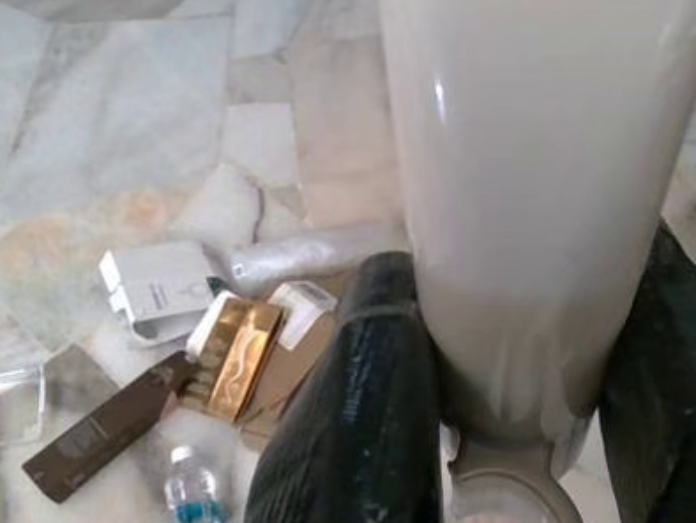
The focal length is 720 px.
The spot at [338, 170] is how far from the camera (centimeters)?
approx. 104 cm
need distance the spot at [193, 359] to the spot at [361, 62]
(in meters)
approx. 0.59 m
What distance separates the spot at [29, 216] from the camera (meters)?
approx. 1.02 m
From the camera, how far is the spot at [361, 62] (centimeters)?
approx. 119 cm
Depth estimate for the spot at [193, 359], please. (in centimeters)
approx. 84 cm
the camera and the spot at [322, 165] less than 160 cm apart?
yes
